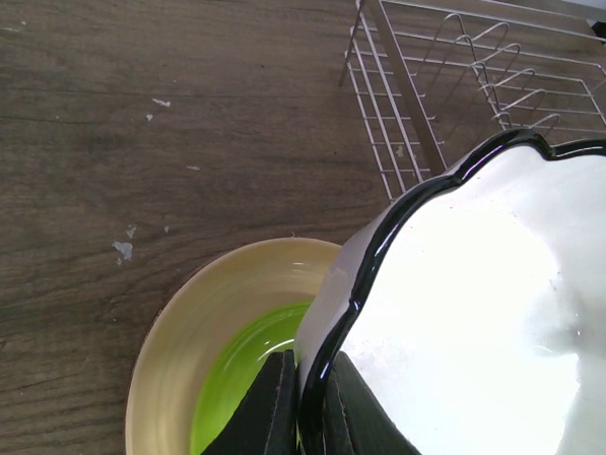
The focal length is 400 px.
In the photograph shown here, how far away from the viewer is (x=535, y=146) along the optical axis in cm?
9.7

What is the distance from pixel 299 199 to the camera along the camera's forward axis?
0.345 m

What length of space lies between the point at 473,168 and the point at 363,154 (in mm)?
305

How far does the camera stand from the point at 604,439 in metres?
0.138

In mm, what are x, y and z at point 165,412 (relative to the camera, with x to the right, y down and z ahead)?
(-72, 97, 207)

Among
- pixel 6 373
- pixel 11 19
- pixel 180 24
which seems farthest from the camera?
pixel 180 24

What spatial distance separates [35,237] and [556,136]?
1.897 feet

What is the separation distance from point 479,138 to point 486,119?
0.127ft

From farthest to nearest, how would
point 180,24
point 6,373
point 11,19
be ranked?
point 180,24
point 11,19
point 6,373

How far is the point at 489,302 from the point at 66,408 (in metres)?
0.238

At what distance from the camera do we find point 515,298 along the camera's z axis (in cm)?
14.0

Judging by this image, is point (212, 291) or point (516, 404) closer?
point (516, 404)

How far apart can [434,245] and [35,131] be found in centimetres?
30.9

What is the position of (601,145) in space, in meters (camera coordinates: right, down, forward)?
(0.077, -0.021, 0.100)

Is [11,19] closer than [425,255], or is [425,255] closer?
[425,255]

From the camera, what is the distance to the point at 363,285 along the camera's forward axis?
0.083m

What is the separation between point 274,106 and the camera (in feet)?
1.261

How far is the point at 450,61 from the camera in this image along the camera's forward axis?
508mm

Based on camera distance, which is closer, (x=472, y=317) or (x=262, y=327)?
(x=472, y=317)

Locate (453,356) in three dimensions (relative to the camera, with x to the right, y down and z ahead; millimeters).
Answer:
(52, 45, 136)

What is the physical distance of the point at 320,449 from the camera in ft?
0.243

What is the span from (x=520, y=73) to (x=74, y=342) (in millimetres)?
608

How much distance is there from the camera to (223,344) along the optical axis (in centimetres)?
23.0
